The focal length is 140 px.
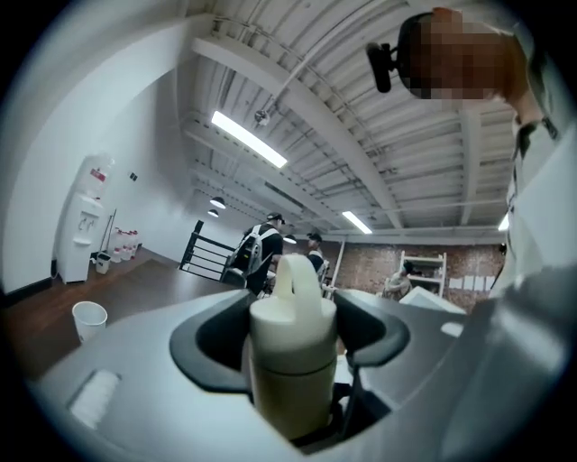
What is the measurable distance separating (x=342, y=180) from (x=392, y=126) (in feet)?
4.593

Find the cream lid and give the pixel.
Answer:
[291,316]

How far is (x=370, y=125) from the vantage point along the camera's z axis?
133.0cm

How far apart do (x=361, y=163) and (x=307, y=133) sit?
2.981 feet

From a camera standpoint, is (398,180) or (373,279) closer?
(398,180)

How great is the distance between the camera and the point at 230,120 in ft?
4.077

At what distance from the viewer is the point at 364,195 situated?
275.2 centimetres

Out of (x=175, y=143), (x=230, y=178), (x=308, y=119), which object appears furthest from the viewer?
(x=230, y=178)

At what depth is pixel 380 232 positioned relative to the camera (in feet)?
11.049

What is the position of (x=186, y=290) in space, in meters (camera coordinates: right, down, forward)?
(-0.545, 0.317, 0.580)

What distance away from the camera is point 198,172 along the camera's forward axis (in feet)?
11.272

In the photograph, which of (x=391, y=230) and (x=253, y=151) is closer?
(x=253, y=151)

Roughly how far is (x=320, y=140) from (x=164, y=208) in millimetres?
4018

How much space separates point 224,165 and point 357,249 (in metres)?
4.647

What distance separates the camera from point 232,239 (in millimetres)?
5495

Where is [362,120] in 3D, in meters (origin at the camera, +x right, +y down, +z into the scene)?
(0.911, -1.371, 1.307)

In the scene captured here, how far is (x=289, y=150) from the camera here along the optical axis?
2217 mm

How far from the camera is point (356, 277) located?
3.714 metres
